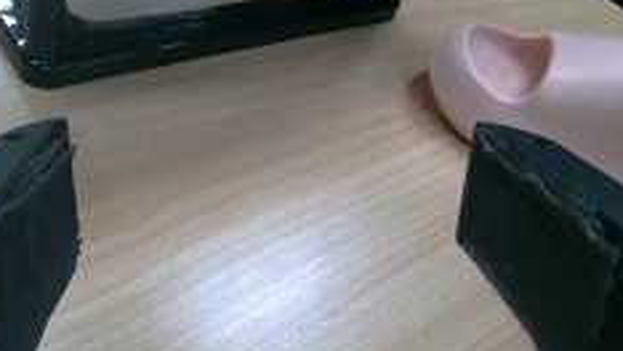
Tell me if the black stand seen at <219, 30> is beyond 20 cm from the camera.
Yes
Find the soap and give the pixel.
I don't see the soap anywhere in the frame.
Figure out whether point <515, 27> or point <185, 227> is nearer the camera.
Point <185, 227>
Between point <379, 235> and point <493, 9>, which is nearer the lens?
Point <379, 235>
